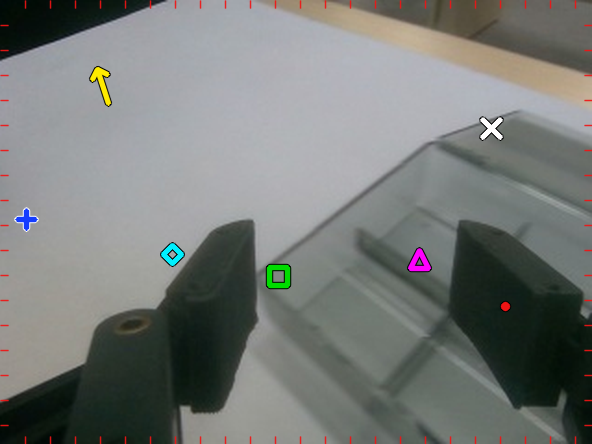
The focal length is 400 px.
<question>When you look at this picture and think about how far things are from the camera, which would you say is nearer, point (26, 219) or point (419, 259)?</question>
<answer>point (419, 259)</answer>
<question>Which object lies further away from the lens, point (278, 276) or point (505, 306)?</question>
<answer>point (278, 276)</answer>
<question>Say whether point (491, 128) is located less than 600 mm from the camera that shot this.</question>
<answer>yes</answer>
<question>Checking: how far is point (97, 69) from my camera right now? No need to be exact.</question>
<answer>approximately 401 mm</answer>
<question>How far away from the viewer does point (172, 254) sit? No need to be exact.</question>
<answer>approximately 234 mm</answer>
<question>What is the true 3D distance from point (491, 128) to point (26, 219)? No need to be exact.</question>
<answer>approximately 320 mm</answer>
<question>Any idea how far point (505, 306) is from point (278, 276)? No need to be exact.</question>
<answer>approximately 108 mm</answer>
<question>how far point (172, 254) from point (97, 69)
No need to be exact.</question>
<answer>approximately 266 mm</answer>
